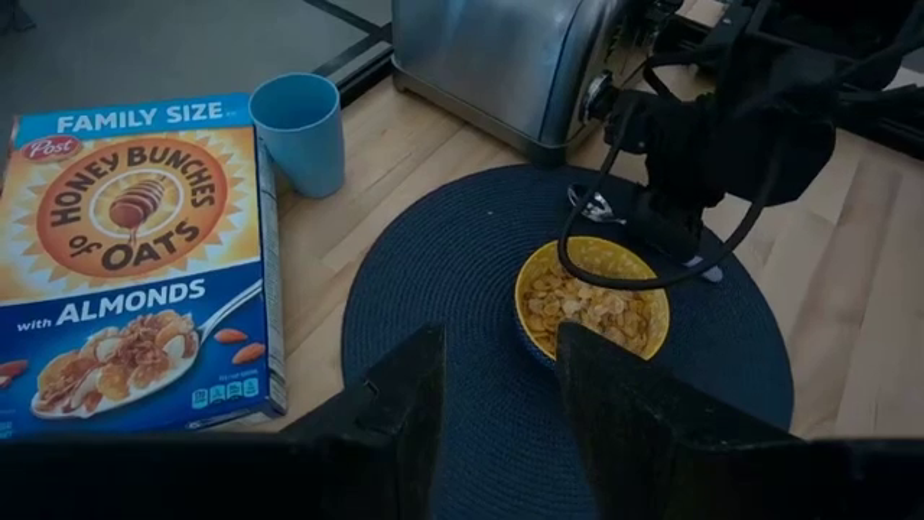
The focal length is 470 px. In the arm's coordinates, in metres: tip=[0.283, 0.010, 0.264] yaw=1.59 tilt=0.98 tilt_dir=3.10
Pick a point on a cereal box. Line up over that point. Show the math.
Cereal box: pixel (142, 327)
Going straight down, the gripper lands at: (445, 517)
Offset right in the image ≈ -0.231 m
Offset up in the image ≈ 0.114 m
Image right, in the arm's axes = (cos(yaw), sin(yaw)) = (cos(1.59), sin(1.59)) = (-0.019, 1.000)
Image up, in the arm's axes = (-sin(yaw), cos(yaw)) = (-1.000, -0.019)
Move = offset right × image right + offset up × image up = -0.231 × (-0.019, 1.000) + 0.114 × (-1.000, -0.019) = (-0.110, -0.233) m
Goal = tip + move = (0.283, 0.010) + (-0.110, -0.233) = (0.173, -0.223) m
Distance to move = √((-0.110)² + (-0.233)²) = 0.258 m
Lined up already (within 0.02 m)? 0.258 ≥ 0.02, so no
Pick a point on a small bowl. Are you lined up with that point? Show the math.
Small bowl: pixel (598, 254)
Going straight down, the gripper lands at: (445, 517)
Offset right in the image ≈ 0.123 m
Offset up in the image ≈ 0.194 m
Image right, in the arm's axes = (cos(yaw), sin(yaw)) = (cos(1.59), sin(1.59)) = (-0.019, 1.000)
Image up, in the arm's axes = (-sin(yaw), cos(yaw)) = (-1.000, -0.019)
Move = offset right × image right + offset up × image up = 0.123 × (-0.019, 1.000) + 0.194 × (-1.000, -0.019) = (-0.196, 0.119) m
Goal = tip + move = (0.283, 0.010) + (-0.196, 0.119) = (0.087, 0.129) m
Distance to move = √((-0.196)² + 0.119²) = 0.229 m
Lined up (within 0.02 m)? 0.229 ≥ 0.02, so no
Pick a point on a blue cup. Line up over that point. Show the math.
Blue cup: pixel (296, 100)
Going straight down, the gripper lands at: (445, 517)
Offset right in the image ≈ -0.156 m
Offset up in the image ≈ 0.337 m
Image right, in the arm's axes = (cos(yaw), sin(yaw)) = (cos(1.59), sin(1.59)) = (-0.019, 1.000)
Image up, in the arm's axes = (-sin(yaw), cos(yaw)) = (-1.000, -0.019)
Move = offset right × image right + offset up × image up = -0.156 × (-0.019, 1.000) + 0.337 × (-1.000, -0.019) = (-0.334, -0.162) m
Goal = tip + move = (0.283, 0.010) + (-0.334, -0.162) = (-0.051, -0.152) m
Distance to move = √((-0.334)² + (-0.162)²) = 0.371 m
Lined up already (within 0.02 m)? 0.371 ≥ 0.02, so no
